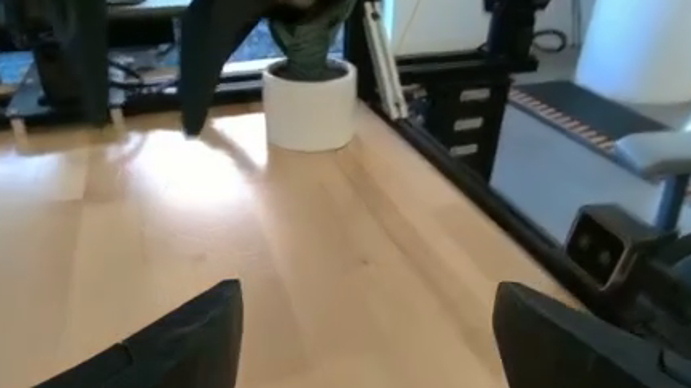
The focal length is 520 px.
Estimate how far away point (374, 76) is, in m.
0.65
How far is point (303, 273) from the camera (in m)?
0.37
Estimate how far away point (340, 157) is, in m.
0.53
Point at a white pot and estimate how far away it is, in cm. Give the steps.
Pixel: (307, 106)
Edge pixels: (263, 105), (356, 105)
Size in the image = 356 - 263 = 93 px
True size ~ 9.6 cm
Depth = focal length * true size / size in the image = 520 * 9.6 / 93 = 53.7 cm
